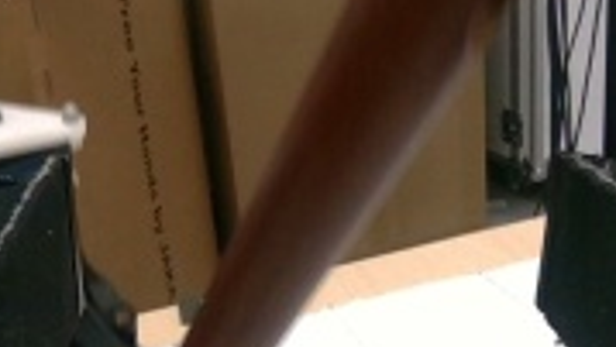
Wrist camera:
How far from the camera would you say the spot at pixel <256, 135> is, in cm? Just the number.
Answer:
187.5
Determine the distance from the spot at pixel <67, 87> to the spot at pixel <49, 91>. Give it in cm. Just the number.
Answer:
7.7
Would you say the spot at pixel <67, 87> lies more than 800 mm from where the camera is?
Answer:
Yes
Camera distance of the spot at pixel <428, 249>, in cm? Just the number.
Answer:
71.6
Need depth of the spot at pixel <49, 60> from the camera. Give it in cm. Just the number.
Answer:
127.9
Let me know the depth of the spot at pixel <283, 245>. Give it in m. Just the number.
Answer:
0.119
